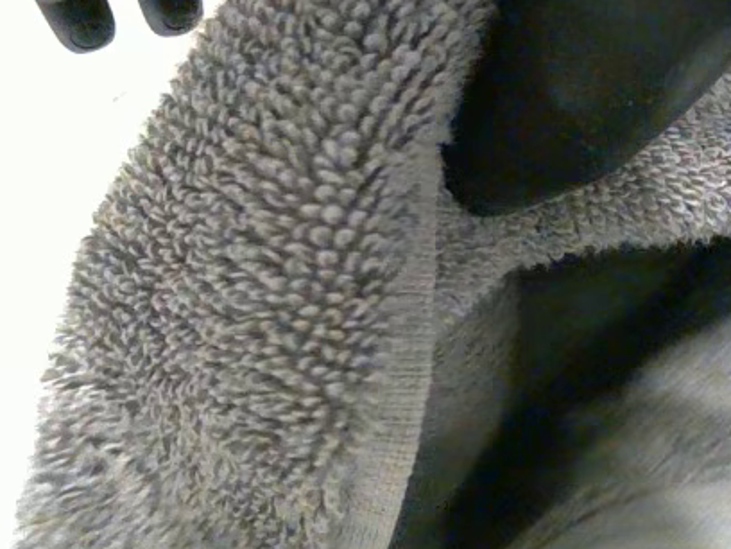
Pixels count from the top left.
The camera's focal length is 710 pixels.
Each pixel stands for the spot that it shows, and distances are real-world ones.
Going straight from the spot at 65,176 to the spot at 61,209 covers 30 mm.
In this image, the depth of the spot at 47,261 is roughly 642 mm.
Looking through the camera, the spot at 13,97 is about 592 mm away.
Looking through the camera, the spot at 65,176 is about 626 mm away.
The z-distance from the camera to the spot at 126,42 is 608 mm.
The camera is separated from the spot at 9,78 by 587 mm.
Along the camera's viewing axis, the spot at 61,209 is 633 mm out.
